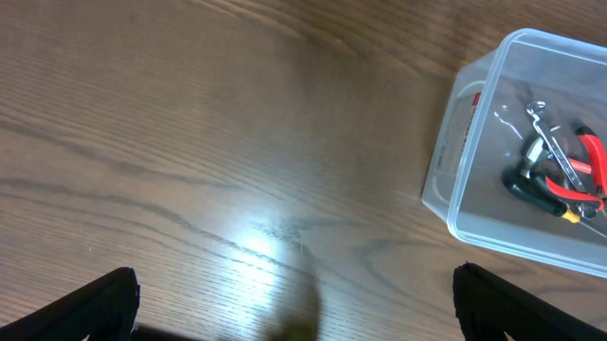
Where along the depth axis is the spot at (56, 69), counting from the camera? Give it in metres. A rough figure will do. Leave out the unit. 0.34
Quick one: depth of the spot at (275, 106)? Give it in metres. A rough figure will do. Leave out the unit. 0.35
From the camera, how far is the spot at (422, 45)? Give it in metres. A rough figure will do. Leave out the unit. 0.34
